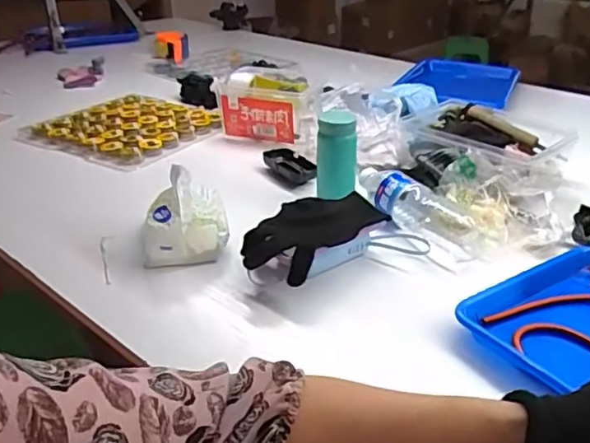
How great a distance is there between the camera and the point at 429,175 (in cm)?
88.7

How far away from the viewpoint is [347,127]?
0.807 metres

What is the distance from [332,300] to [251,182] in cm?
33.5

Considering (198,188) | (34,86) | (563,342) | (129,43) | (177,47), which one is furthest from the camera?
(129,43)

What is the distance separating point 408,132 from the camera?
0.955 meters

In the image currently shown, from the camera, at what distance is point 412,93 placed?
3.851ft

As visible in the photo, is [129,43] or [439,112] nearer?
[439,112]

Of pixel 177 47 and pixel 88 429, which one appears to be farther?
pixel 177 47

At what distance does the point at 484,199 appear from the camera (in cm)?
73.7

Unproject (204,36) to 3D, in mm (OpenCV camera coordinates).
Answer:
(-332, -679, 2157)

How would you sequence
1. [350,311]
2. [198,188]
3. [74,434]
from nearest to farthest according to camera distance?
1. [74,434]
2. [350,311]
3. [198,188]

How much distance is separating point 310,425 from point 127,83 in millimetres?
1279

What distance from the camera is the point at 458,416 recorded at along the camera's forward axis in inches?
13.48

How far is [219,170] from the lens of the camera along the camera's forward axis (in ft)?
3.239

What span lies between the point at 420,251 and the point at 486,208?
0.108m

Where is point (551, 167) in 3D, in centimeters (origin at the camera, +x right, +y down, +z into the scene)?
(39.7, -8.3, 88.7)

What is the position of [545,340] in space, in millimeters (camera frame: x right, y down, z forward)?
(252, 120, 577)

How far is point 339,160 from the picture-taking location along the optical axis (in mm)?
815

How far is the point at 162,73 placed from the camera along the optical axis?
150.9cm

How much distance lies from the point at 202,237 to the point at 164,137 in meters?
0.417

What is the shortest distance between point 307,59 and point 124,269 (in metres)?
1.166

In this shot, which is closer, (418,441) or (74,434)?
(74,434)

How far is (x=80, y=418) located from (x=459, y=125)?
0.871m
